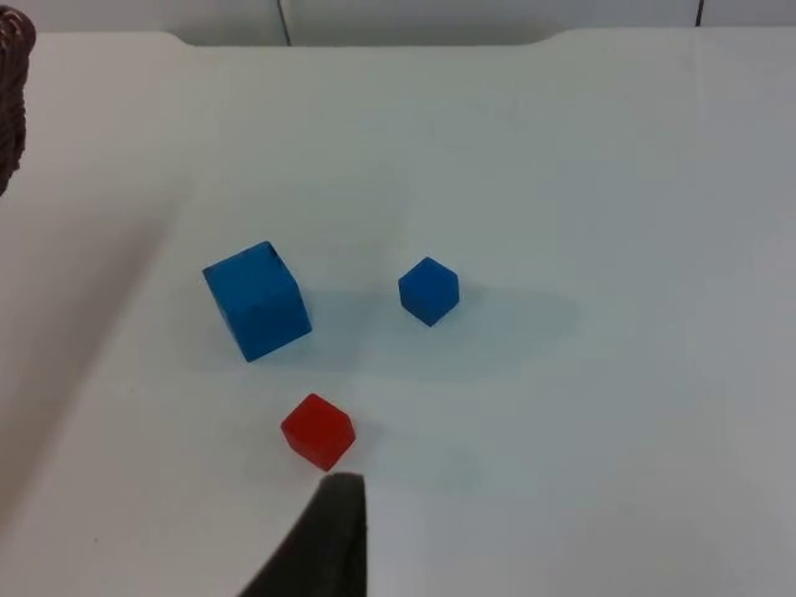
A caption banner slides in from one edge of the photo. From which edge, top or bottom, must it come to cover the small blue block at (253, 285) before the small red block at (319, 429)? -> Top
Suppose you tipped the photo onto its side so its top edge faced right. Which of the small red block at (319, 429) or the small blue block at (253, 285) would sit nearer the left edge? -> The small red block
